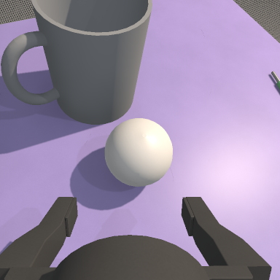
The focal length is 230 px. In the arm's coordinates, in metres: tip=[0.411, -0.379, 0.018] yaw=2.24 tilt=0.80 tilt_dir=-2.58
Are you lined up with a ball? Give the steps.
Ball: pixel (138, 152)
Spot straight below the gripper: (122, 219)
Error right in the picture ≈ 0.006 m
Error up in the picture ≈ 0.037 m
Picture right, in the arm's axes = (cos(yaw), sin(yaw)) = (cos(2.24), sin(2.24)) = (-0.620, 0.784)
Picture up, in the arm's axes = (-sin(yaw), cos(yaw)) = (-0.784, -0.620)
Move = error right · picture right + error up · picture up = 0.006 · (-0.620, 0.784) + 0.037 · (-0.784, -0.620) = (-0.033, -0.018) m
Goal = tip + move = (0.411, -0.379) + (-0.033, -0.018) = (0.378, -0.397) m
Distance to move = √((-0.033)² + (-0.018)²) = 0.038 m
Lined up (within 0.02 m)? 0.038 ≥ 0.02, so no
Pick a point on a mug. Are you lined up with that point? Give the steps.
Mug: pixel (84, 58)
Spot straight below the gripper: (122, 219)
Error right in the picture ≈ -0.036 m
Error up in the picture ≈ 0.092 m
Picture right, in the arm's axes = (cos(yaw), sin(yaw)) = (cos(2.24), sin(2.24)) = (-0.620, 0.784)
Picture up, in the arm's axes = (-sin(yaw), cos(yaw)) = (-0.784, -0.620)
Move = error right · picture right + error up · picture up = -0.036 · (-0.620, 0.784) + 0.092 · (-0.784, -0.620) = (-0.050, -0.085) m
Goal = tip + move = (0.411, -0.379) + (-0.050, -0.085) = (0.361, -0.464) m
Distance to move = √((-0.050)² + (-0.085)²) = 0.099 m
Lined up (within 0.02 m)? 0.099 ≥ 0.02, so no
